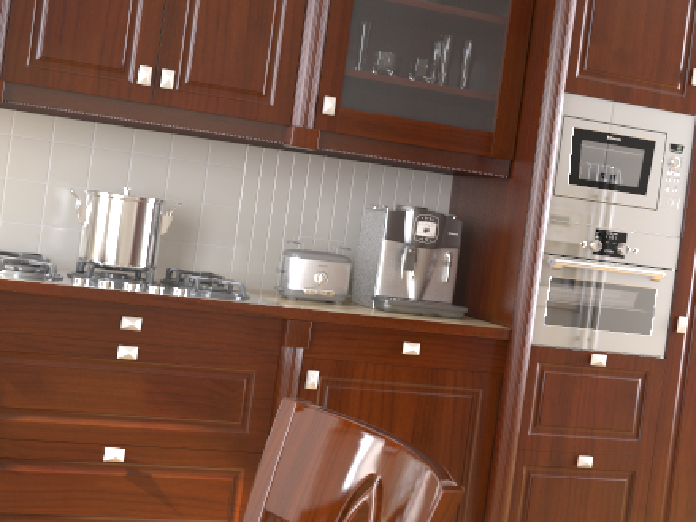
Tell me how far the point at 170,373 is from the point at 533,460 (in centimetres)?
113

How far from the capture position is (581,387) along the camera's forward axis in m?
4.22

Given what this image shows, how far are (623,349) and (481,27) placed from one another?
108 centimetres

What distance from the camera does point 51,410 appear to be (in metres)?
3.72

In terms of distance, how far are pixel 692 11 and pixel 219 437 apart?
1.92 meters

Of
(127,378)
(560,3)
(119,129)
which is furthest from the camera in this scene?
(119,129)

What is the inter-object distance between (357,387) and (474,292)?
605 mm

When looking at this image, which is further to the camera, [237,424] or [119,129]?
[119,129]

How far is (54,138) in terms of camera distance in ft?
13.9

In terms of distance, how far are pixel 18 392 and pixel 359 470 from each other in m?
2.79

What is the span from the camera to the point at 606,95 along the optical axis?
4172mm

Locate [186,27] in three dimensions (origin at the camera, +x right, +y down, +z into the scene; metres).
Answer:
(-0.44, -0.64, 3.88)

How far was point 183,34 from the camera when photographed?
3869 mm

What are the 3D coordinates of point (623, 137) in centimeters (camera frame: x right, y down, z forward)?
(84, -38, 421)

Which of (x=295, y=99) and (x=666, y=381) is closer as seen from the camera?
(x=295, y=99)

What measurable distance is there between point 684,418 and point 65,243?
197 centimetres

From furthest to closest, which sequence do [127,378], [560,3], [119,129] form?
[119,129] > [560,3] > [127,378]

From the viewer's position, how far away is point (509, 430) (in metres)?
4.07

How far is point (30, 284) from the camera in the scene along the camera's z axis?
364 cm

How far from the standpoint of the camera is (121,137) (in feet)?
14.1

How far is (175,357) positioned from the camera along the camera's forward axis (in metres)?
3.81

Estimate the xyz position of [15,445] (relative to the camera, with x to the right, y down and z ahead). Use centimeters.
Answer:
(-84, 47, 369)

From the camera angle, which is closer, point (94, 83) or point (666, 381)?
point (94, 83)
